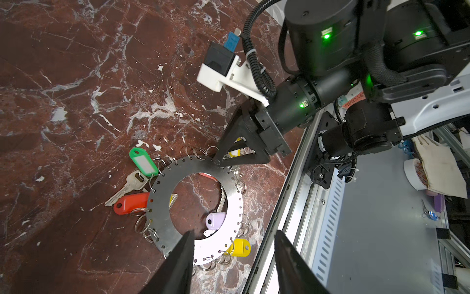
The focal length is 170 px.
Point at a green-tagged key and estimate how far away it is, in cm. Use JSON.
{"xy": [142, 161], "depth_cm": 22.0}
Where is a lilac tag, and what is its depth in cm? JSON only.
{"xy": [216, 221], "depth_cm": 24.7}
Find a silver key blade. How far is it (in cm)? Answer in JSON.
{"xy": [127, 187], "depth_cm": 21.9}
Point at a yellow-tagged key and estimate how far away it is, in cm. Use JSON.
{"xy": [240, 247], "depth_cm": 24.5}
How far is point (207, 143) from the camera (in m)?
0.288
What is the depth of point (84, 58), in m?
0.249
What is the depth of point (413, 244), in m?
0.433
